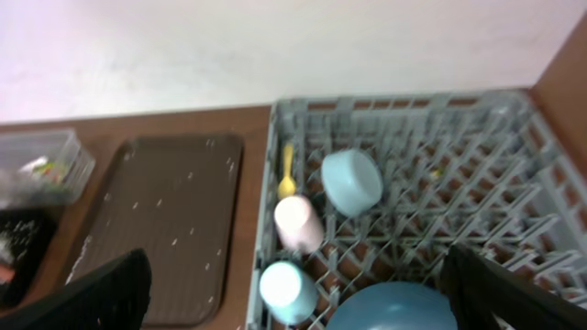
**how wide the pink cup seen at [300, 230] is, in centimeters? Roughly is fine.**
6 cm

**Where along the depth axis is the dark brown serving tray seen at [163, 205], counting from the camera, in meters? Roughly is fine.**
0.60 m

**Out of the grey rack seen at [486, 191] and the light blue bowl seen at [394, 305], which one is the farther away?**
the grey rack

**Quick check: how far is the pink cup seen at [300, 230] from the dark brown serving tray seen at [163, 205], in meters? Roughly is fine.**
0.31 m

